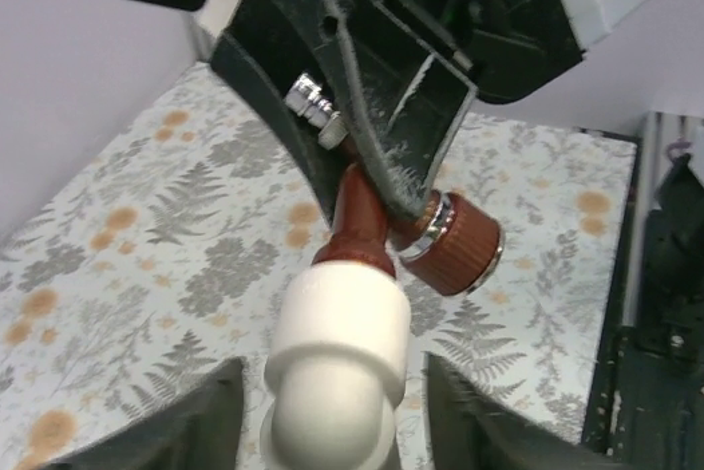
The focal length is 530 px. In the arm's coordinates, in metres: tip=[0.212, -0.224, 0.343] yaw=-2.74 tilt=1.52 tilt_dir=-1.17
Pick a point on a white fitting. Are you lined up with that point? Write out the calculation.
White fitting: at (339, 352)
Going straight down, the gripper lands at: (335, 373)
Error right in the picture ≈ 0.005 m
Error up in the picture ≈ -0.010 m, after correcting for the viewing angle (in raw pixels, the point is above the landing spot)
Picture right, in the arm's axes = (cos(yaw), sin(yaw)) = (cos(-2.74), sin(-2.74)) = (-0.920, -0.391)
Picture up, in the arm's axes = (-sin(yaw), cos(yaw)) = (0.391, -0.920)
Move = error right × picture right + error up × picture up = 0.005 × (-0.920, -0.391) + (-0.010) × (0.391, -0.920) = (-0.009, 0.007) m
Goal = tip + move = (0.212, -0.224) + (-0.009, 0.007) = (0.203, -0.217) m
Length of the move = √((-0.009)² + 0.007²) = 0.011 m
Lined up (within 0.02 m)? 0.011 < 0.02, so yes
